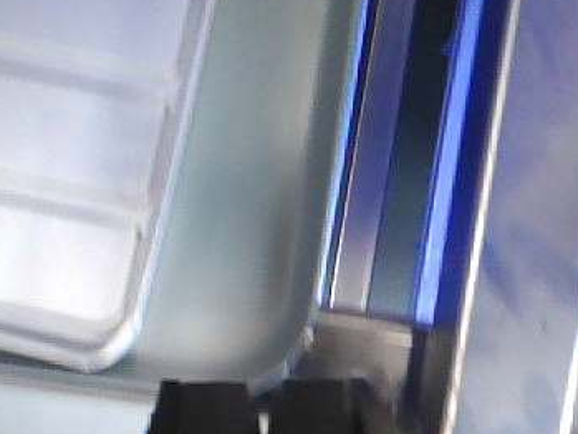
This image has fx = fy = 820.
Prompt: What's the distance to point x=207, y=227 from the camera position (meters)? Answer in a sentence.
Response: Seen from the camera, point x=207, y=227 lies at a depth of 0.263 m.

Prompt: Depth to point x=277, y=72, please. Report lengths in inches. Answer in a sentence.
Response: Point x=277, y=72 has a depth from the camera of 10.5 in.

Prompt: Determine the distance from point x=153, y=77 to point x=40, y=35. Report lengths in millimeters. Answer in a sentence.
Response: Point x=153, y=77 and point x=40, y=35 are 40 mm apart.

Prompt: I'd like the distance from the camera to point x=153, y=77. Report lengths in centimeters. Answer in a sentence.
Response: From the lens, point x=153, y=77 is about 26.9 cm away.

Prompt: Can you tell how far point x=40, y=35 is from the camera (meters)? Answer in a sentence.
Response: From where the picture was taken, point x=40, y=35 is about 0.268 m away.

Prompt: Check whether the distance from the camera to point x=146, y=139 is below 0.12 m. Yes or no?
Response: No.

